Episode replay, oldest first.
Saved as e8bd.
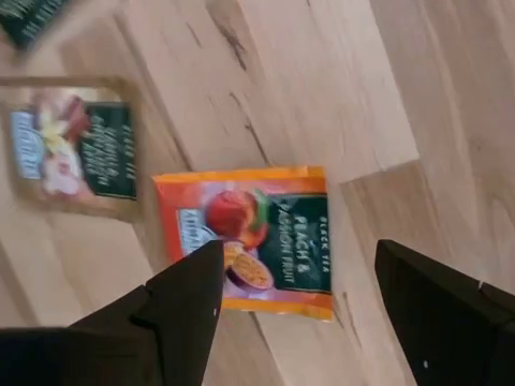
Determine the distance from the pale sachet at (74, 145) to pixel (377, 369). approximately 0.168 m
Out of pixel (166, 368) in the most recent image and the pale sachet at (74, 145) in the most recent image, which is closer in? pixel (166, 368) in the most recent image
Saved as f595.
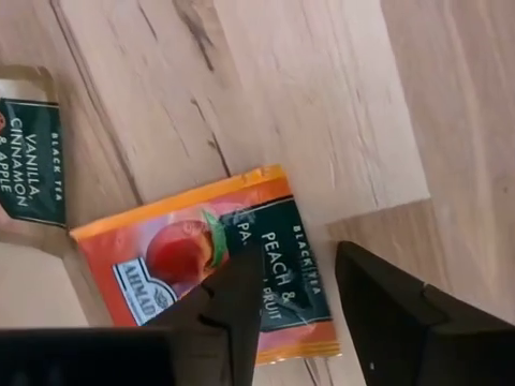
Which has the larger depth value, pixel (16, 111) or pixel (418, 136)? pixel (16, 111)
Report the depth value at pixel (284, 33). approximately 0.097 m
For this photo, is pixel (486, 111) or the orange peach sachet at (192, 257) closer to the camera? pixel (486, 111)
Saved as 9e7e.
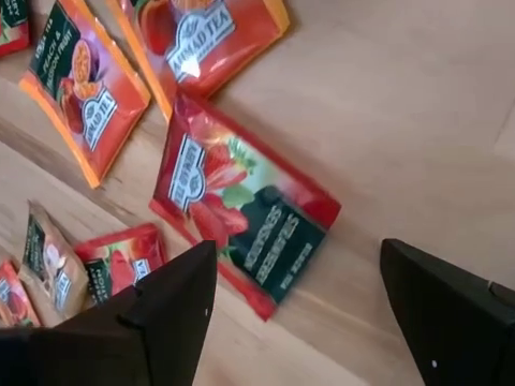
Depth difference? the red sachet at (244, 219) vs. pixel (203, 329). approximately 0.039 m
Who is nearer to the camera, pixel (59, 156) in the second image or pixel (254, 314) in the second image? pixel (254, 314) in the second image
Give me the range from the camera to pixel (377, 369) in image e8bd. approximately 0.145 m
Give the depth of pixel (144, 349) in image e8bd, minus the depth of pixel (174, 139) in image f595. -0.057 m
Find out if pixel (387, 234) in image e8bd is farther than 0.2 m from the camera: no
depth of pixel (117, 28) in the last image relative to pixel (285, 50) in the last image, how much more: approximately 0.040 m
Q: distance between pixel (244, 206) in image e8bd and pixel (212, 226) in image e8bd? approximately 0.017 m
